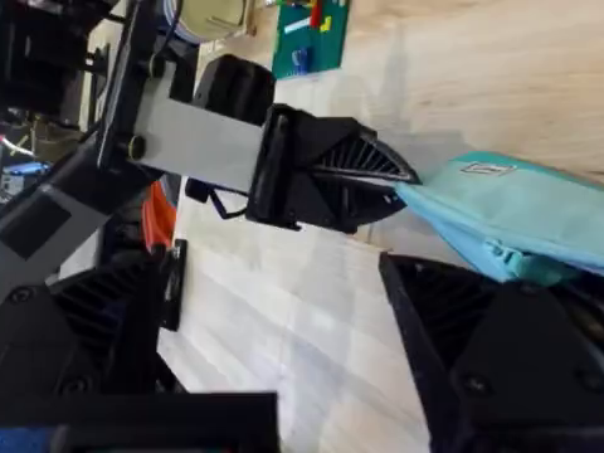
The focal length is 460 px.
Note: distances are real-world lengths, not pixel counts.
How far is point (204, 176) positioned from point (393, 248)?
20.1 centimetres

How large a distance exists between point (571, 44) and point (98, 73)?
277.6 cm

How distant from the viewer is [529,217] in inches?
10.60

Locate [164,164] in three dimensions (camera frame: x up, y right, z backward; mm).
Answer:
(49, -108, -354)

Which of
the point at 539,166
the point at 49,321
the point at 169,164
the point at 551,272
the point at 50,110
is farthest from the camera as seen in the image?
the point at 50,110

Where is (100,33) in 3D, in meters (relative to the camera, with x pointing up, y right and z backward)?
(1.267, -1.322, -2.915)

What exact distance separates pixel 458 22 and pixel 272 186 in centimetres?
23.0

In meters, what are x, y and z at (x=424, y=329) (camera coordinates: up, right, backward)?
(-0.030, 0.035, -0.136)

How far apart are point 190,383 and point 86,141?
609 mm

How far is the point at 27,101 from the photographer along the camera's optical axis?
247.0 cm

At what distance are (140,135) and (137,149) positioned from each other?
1.1cm

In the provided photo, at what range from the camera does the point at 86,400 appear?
99mm

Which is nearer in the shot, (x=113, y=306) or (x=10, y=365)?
(x=10, y=365)

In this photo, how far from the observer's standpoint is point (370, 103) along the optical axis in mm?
506

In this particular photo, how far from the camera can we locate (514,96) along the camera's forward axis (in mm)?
371

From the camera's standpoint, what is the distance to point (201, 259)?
0.86 metres

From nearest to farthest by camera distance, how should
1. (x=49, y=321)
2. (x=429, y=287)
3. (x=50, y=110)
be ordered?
(x=49, y=321)
(x=429, y=287)
(x=50, y=110)

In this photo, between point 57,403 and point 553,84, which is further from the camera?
point 553,84

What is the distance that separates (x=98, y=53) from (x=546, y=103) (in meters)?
2.99

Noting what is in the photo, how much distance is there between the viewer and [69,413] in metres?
0.10

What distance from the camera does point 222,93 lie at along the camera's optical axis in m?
0.43

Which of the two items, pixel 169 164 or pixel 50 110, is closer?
pixel 169 164

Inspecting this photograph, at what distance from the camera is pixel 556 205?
27.0 centimetres
